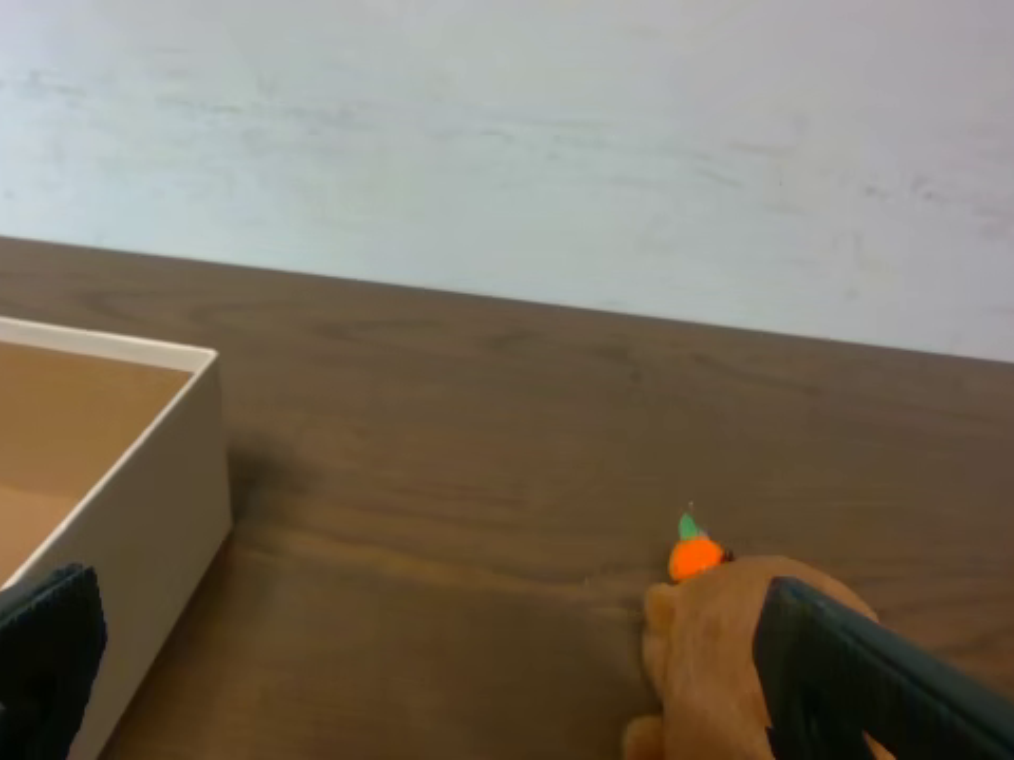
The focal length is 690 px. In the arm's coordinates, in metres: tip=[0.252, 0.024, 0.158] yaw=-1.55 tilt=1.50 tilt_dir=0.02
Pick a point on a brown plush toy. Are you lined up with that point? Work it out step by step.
Brown plush toy: at (704, 611)
Spot straight below the gripper: below the picture
Gap right in the picture: about 0.103 m
Gap up in the picture: about 0.105 m
Picture right, in the arm's axes = (cos(yaw), sin(yaw)) = (cos(-1.55), sin(-1.55)) = (0.021, -1.000)
Picture up, in the arm's axes = (-sin(yaw), cos(yaw)) = (1.000, 0.021)
Move = gap right * picture right + gap up * picture up = 0.103 * (0.021, -1.000) + 0.105 * (1.000, 0.021) = (0.107, -0.101) m
Goal = tip + move = (0.252, 0.024) + (0.107, -0.101) = (0.359, -0.077) m
Distance to move = sqrt(0.107^2 + (-0.101)^2) = 0.147 m
Lined up (within 0.02 m)? 0.147 >= 0.02, so no
